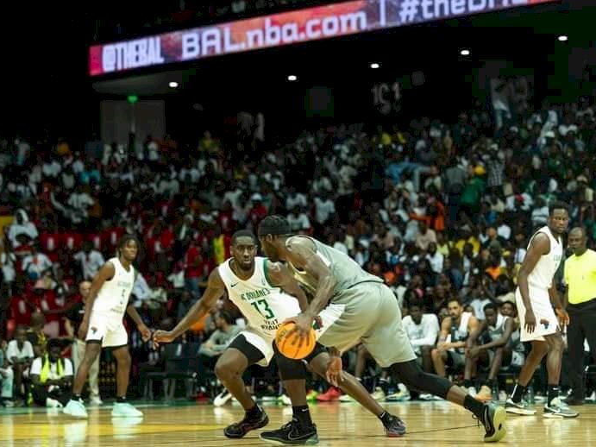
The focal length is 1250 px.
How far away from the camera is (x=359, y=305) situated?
9320mm

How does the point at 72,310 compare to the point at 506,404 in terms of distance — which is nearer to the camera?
the point at 506,404

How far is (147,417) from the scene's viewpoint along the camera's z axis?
14.7 metres

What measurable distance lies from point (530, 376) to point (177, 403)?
7.44m

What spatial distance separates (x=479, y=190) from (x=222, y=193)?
22.0ft

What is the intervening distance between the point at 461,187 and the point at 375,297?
14850 mm

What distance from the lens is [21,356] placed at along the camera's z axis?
19895 millimetres

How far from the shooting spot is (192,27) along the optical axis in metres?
28.2

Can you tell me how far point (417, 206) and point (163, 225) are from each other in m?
5.66

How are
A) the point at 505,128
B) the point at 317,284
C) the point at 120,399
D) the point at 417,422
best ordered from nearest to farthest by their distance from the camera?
the point at 317,284, the point at 417,422, the point at 120,399, the point at 505,128

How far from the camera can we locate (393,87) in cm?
3234

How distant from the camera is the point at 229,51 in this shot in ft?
89.9

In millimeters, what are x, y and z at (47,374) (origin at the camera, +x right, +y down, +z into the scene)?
(-3815, 2301, 18941)

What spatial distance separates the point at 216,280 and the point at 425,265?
1070 centimetres

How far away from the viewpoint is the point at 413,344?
18.0 m

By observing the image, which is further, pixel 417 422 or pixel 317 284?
pixel 417 422

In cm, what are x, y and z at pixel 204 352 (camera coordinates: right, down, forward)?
(-147, 203, 1960)

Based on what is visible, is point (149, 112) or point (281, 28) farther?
point (149, 112)

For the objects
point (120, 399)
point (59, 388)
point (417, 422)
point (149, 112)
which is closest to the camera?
point (417, 422)

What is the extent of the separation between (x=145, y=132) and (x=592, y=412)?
75.1 ft

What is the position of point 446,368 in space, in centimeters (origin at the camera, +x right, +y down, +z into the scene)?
(216, 210, 1812)

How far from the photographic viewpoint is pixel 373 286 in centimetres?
951

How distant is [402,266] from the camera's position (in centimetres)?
2119
